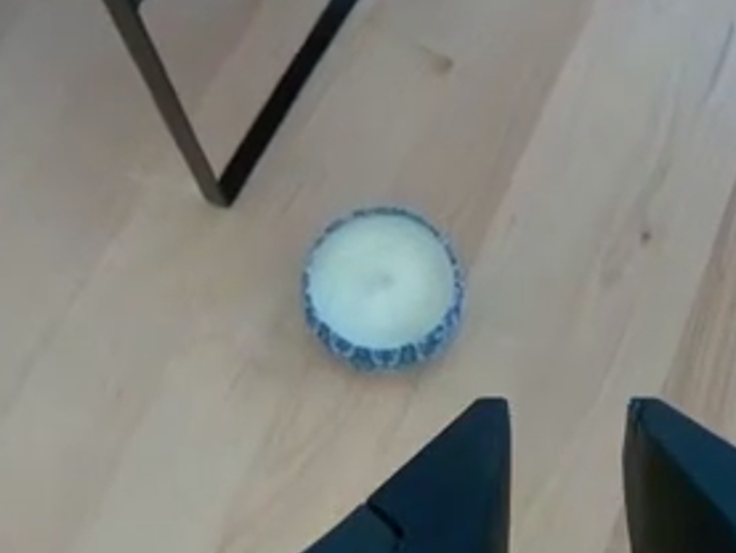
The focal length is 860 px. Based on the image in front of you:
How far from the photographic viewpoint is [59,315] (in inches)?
14.39

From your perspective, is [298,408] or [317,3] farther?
[317,3]

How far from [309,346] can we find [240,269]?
0.04 meters

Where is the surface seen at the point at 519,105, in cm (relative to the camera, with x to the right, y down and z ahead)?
(7.1, -7.9, 39.3)

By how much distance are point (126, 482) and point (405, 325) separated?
12.2cm

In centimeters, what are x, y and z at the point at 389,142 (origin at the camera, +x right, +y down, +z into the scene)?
(1.1, -6.0, 38.8)

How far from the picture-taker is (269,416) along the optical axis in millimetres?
348

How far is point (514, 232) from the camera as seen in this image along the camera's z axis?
37.1 cm

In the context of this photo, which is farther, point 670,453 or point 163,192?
point 163,192

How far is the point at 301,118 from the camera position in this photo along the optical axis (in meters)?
0.39

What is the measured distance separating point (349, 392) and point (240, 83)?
15.1 centimetres

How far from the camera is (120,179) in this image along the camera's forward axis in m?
0.39

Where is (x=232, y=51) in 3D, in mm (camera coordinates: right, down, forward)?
(-60, -102, 405)

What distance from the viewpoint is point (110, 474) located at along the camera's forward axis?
343 millimetres

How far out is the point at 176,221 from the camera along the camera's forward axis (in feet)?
1.24

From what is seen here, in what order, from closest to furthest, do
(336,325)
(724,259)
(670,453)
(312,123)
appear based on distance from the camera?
(670,453)
(336,325)
(724,259)
(312,123)

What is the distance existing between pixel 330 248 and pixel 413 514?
0.876ft

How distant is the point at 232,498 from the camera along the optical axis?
1.108ft

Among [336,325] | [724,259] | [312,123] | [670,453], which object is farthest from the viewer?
[312,123]

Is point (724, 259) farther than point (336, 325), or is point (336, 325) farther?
point (724, 259)

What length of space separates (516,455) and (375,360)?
7.0cm

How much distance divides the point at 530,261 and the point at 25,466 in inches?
8.46

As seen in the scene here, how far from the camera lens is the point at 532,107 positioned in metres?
0.39
